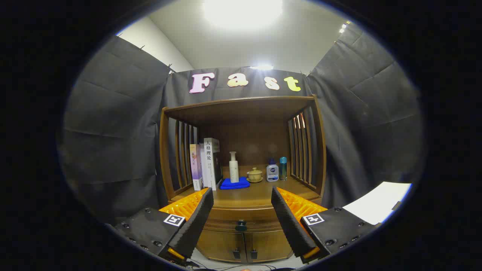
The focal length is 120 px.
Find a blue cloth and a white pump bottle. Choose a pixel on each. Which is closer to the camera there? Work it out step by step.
Blue cloth: at (226, 185), depth ≈ 51.4 cm
White pump bottle: at (233, 163), depth ≈ 58.6 cm
Depths: 51.4 < 58.6
Closer: blue cloth
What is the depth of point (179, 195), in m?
0.396
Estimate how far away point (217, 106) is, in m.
0.399
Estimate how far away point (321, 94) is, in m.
1.207
